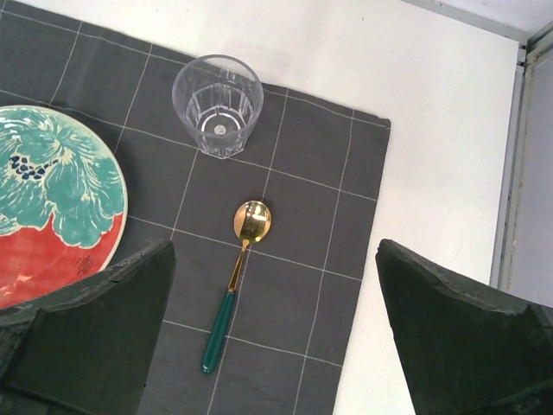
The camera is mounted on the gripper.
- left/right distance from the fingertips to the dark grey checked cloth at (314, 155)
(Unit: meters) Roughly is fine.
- Right 0.05 m
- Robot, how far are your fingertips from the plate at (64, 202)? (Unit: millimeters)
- 302 mm
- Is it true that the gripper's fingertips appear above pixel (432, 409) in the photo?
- Yes
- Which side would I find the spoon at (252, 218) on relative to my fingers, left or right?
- Left
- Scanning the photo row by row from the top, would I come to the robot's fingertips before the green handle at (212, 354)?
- Yes
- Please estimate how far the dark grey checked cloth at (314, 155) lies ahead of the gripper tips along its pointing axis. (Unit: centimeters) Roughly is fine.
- 22 cm
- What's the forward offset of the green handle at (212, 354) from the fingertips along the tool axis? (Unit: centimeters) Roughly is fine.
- 2 cm
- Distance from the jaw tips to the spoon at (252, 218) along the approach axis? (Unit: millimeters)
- 140 mm
